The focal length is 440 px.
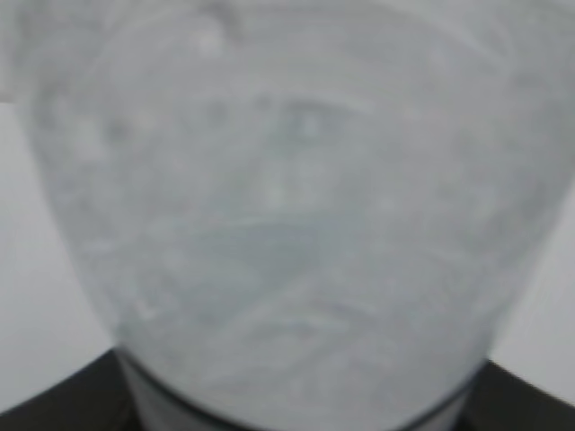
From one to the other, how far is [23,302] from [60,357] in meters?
0.06

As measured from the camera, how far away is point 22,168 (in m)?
0.42

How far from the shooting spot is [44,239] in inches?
13.88

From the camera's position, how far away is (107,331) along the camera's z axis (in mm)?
292

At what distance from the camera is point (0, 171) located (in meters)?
0.41

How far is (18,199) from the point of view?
0.39 m

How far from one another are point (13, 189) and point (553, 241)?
46.3cm

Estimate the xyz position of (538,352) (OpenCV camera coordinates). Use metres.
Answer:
(0.160, 0.098, 0.285)

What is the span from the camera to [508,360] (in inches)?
11.05

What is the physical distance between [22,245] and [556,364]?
15.29 inches

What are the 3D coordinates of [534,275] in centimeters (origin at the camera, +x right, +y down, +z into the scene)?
(18.4, 5.7, 33.3)

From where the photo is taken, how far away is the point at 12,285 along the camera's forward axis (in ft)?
1.05

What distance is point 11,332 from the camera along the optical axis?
0.29m

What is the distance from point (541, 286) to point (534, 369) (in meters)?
0.07

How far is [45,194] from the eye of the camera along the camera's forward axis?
38.8 cm

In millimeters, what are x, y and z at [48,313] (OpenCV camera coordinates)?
(-164, 78, 302)
